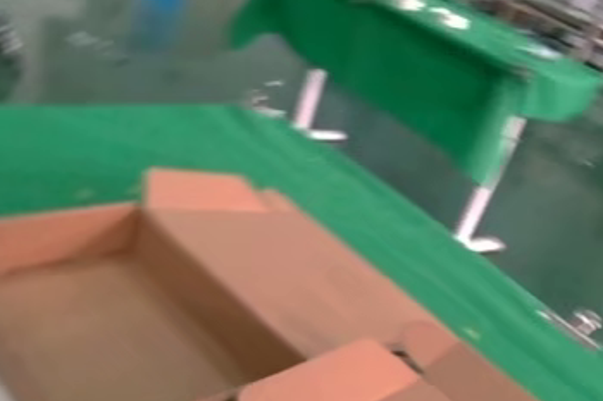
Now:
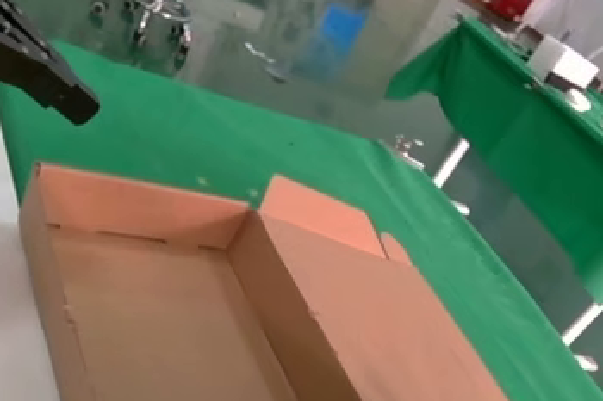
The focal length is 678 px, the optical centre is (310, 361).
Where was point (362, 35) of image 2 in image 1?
out of view
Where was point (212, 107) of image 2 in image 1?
[68, 119]
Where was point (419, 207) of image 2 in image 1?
[289, 153]
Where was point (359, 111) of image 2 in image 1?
[208, 68]
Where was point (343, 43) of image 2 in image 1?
[171, 5]
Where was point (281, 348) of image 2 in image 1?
[205, 320]
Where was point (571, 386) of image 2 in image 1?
[468, 271]
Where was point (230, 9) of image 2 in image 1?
[45, 3]
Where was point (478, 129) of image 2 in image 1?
[326, 56]
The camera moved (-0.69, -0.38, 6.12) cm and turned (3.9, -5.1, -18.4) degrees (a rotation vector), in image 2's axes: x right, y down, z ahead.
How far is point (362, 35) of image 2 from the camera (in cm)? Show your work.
Match in image 1: out of view, so can't triangulate
Depth by eye ≈ 484.2 cm
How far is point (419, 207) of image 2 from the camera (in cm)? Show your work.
Match in image 1: (289, 153)
Lens distortion: small
With the camera's turn undone = (289, 153) rotated by (-3.9, 5.1, 18.4) degrees = (407, 214)
Shift in x = 407 - 419 = -12 px
Pixels from centre = 407 - 310 = 97 px
Depth = (focal length · move right - pixels from centre · move ahead) / shift = (678 · (-0.69) - 97 · 6.12) / (-12) = (-467.82 - 593.64) / (-12) = -1061.46 / (-12) = 88.5 cm
